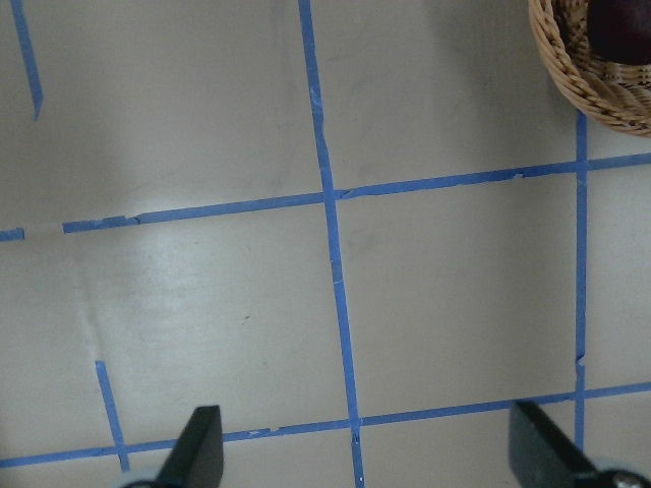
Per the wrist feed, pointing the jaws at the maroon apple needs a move up.
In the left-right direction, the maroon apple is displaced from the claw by 206 millimeters to the right.
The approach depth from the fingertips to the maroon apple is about 217 millimeters.
